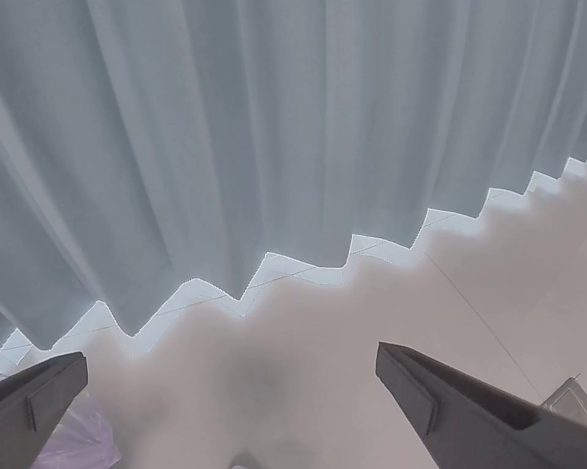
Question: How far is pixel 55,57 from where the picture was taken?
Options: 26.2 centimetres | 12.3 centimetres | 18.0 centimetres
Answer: 26.2 centimetres

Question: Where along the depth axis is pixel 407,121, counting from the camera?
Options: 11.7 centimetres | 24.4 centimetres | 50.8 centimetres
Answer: 50.8 centimetres

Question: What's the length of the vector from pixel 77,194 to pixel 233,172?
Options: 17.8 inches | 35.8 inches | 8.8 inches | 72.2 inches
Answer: 8.8 inches

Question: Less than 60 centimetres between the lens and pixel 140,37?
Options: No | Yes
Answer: Yes

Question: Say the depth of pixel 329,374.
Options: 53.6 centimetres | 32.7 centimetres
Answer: 53.6 centimetres

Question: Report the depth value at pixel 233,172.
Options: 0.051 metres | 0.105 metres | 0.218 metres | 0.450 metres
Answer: 0.450 metres

